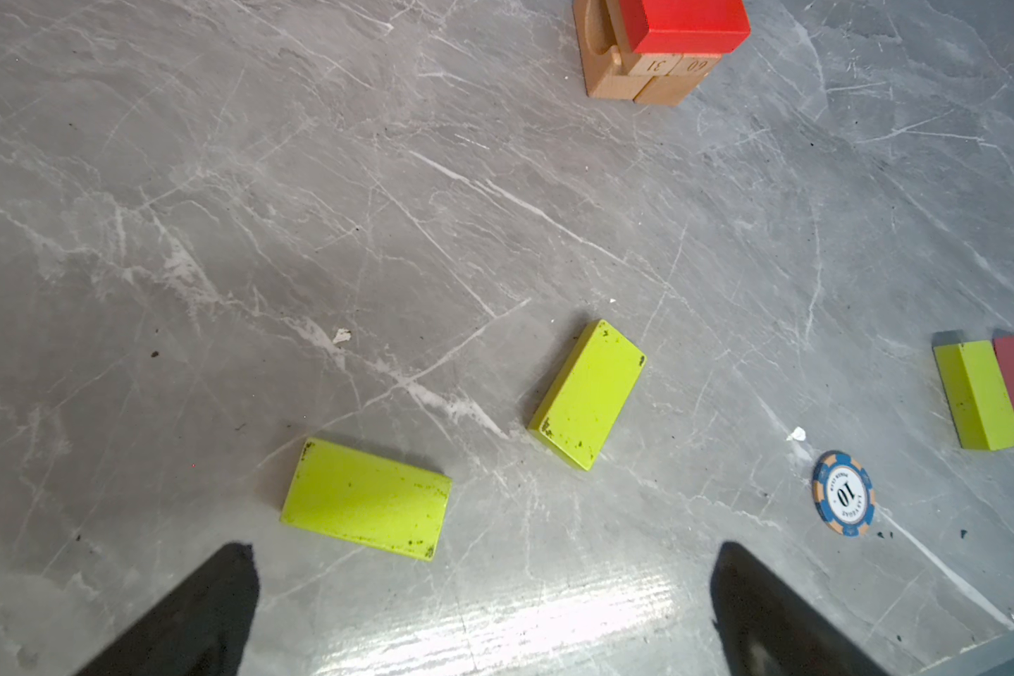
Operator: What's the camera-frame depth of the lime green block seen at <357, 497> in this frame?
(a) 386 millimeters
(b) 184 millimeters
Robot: (b) 184 millimeters
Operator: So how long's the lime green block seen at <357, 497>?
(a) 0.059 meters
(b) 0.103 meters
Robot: (a) 0.059 meters
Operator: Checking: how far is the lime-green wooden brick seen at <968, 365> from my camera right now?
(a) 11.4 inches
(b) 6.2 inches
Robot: (a) 11.4 inches
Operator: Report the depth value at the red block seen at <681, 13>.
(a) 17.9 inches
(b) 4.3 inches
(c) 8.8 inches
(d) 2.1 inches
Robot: (c) 8.8 inches
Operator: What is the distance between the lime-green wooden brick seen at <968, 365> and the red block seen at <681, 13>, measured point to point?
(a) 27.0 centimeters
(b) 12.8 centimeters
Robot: (a) 27.0 centimeters
